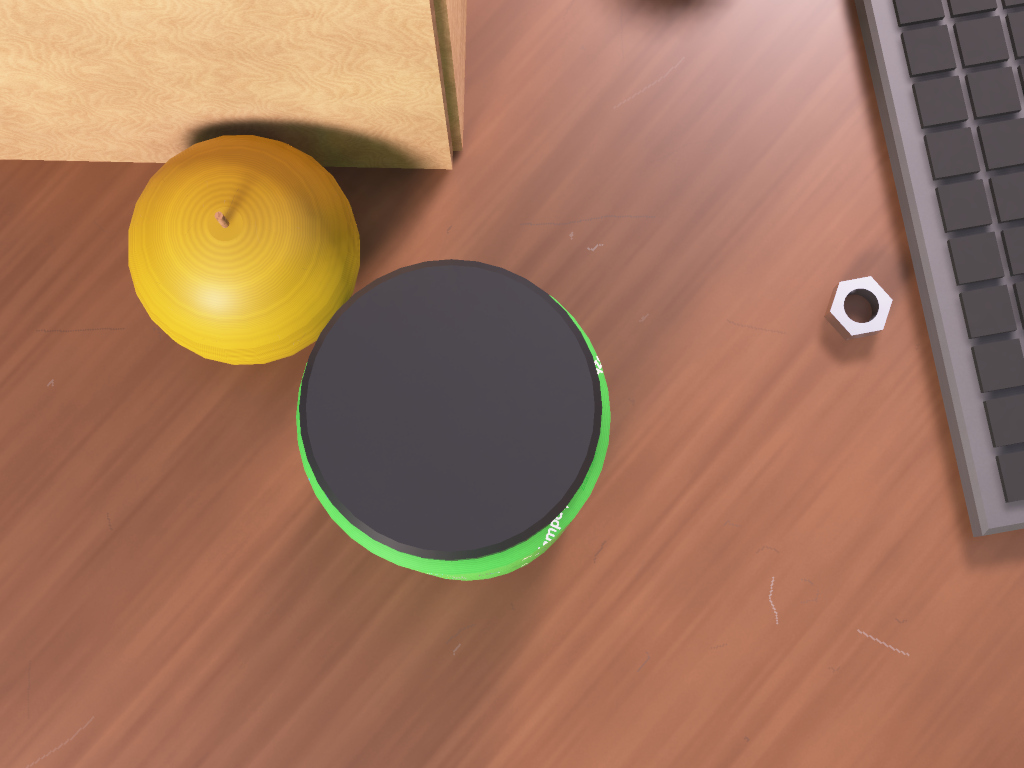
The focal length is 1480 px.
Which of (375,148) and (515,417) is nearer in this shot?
(515,417)

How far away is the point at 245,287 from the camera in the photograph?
0.457 metres

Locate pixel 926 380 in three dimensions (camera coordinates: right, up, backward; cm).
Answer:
(14.6, 0.1, -51.9)

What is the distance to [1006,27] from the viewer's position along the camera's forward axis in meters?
0.523

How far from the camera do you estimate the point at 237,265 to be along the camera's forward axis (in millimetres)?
455

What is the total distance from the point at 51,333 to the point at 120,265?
34 millimetres

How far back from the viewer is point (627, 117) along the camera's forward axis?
53.3 cm

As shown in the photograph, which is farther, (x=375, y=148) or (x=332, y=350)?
(x=375, y=148)

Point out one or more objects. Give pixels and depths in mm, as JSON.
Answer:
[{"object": "nut", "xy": [869, 293], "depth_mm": 516}]

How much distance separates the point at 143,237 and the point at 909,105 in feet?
0.874

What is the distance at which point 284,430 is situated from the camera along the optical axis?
516mm

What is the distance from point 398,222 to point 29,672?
0.659ft

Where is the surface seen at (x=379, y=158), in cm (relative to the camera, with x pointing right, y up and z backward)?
(-4.7, 7.9, -51.9)

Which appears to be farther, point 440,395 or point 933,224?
point 933,224

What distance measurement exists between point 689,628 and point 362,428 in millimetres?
186

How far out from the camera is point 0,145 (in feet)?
1.686

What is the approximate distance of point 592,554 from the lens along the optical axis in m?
0.510

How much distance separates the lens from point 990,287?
50.6 cm
